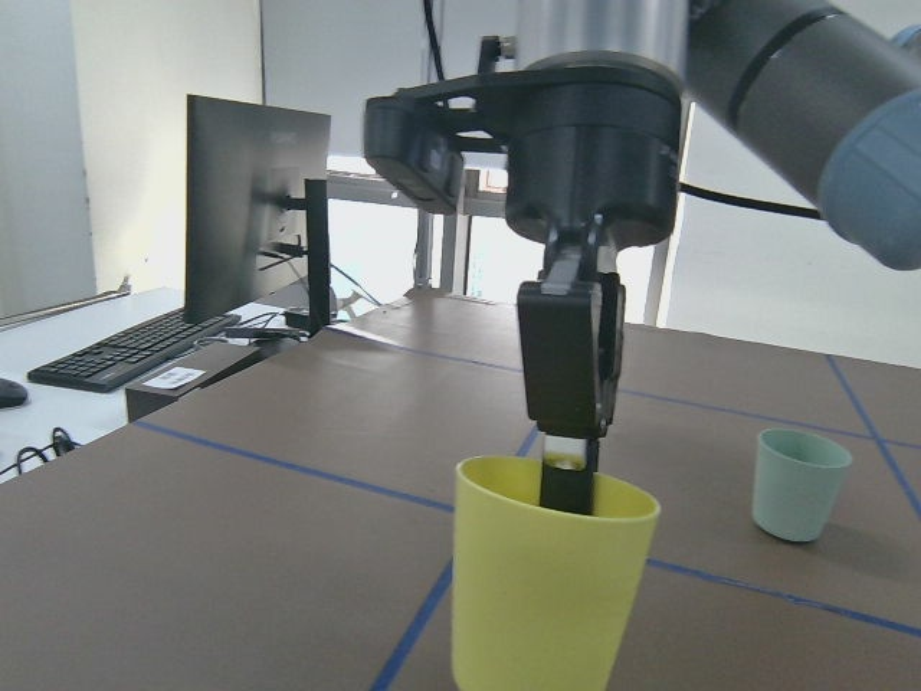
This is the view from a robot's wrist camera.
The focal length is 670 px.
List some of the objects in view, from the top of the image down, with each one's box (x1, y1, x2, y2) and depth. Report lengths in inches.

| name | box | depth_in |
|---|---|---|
| black computer monitor | [184, 95, 331, 322] | 40.9 |
| black keyboard | [27, 308, 240, 393] | 40.9 |
| black computer mouse | [0, 379, 27, 409] | 36.9 |
| light green cup | [753, 429, 852, 543] | 22.8 |

